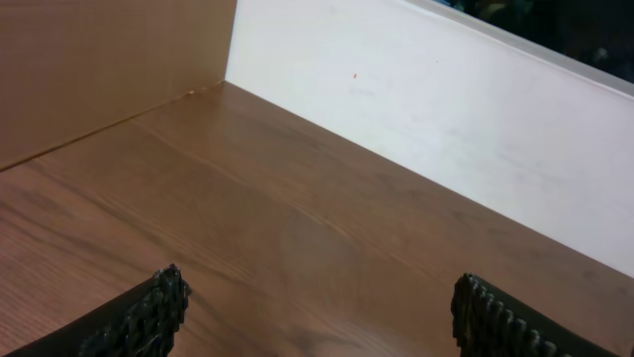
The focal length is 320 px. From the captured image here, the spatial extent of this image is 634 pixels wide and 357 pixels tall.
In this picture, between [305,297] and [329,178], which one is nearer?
[305,297]

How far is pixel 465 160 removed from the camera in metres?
0.799

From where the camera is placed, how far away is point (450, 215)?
2.457 feet

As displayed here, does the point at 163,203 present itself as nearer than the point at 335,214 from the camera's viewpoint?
Yes

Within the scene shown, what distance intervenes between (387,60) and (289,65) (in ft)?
0.833

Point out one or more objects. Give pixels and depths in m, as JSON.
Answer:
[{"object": "white wall", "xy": [447, 118], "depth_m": 0.768}]

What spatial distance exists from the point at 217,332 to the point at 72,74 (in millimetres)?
468

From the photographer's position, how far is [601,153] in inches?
27.28

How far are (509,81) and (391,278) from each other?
49.6cm

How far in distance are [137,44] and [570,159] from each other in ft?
3.079

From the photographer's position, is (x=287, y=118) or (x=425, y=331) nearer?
(x=425, y=331)

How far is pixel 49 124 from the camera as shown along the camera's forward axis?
1.707ft

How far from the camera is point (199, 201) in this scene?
0.549 meters

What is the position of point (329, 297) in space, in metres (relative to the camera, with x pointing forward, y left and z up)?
(0.483, -0.014, -0.179)

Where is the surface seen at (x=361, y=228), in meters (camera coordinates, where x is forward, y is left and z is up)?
(0.622, -0.080, -0.096)

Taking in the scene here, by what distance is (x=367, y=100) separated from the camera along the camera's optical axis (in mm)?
814

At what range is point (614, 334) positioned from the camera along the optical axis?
60.8 centimetres

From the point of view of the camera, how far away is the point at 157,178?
561 millimetres
